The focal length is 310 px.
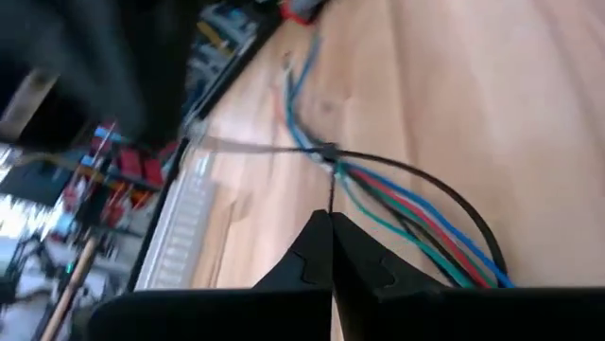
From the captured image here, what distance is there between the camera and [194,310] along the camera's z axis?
1.35 inches

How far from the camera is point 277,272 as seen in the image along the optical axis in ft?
0.209

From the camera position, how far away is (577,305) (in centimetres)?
3.5

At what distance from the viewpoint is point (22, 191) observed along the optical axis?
2.314m

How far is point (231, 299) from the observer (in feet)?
0.112

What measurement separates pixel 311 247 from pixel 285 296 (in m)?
0.041

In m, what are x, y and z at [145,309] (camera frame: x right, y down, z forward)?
(-0.018, 0.015, 0.034)

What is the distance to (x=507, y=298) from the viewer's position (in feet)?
0.115

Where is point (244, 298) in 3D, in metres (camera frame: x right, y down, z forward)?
(-0.007, 0.014, 0.034)

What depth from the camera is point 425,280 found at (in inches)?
2.39

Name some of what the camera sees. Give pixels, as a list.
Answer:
- cables (406, 205)

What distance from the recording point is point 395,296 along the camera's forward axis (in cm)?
5.3
